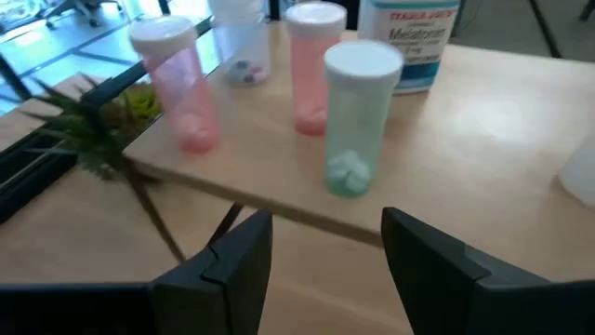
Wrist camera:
Seen from the camera, of the white labelled jar near column 408, row 37 and the pink bottle near column 178, row 88 the further one is the white labelled jar.
The photo places the green bottle near column 358, row 121 at a depth of 0.113 m.
Pixel column 562, row 191 sits 0.140 m from the camera.
By my estimate, pixel column 150, row 166 is 0.158 m from the camera.
